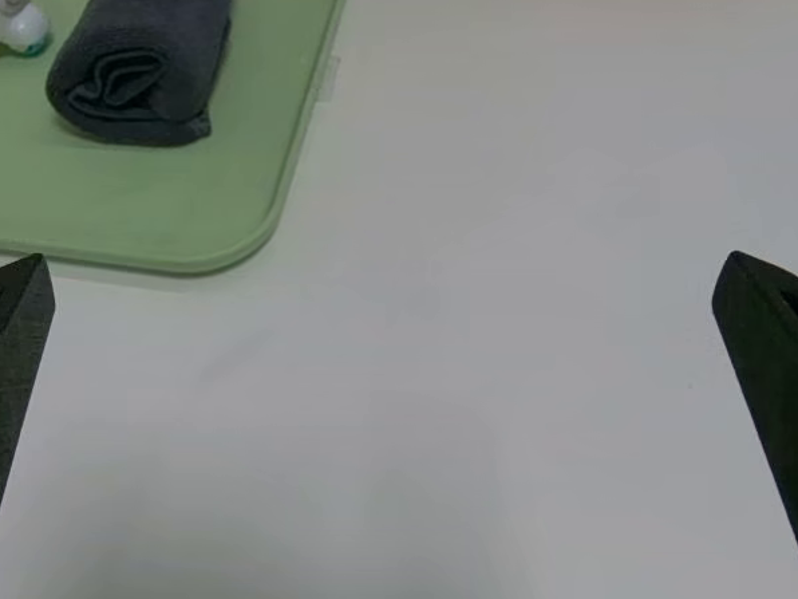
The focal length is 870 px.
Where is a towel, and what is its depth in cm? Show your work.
Pixel: (134, 70)
Opposite edges: (89, 4), (229, 30)
Span in the image = √((229 − 89)² + (30 − 4)²) = 142 px
Physical span ≈ 5.8 cm
Distance = focal length × physical span / span in the image = 870 × 5.8 / 142 = 35.5 cm
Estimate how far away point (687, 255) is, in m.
0.322
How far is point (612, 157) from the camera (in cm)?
35.3
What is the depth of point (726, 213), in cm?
33.3
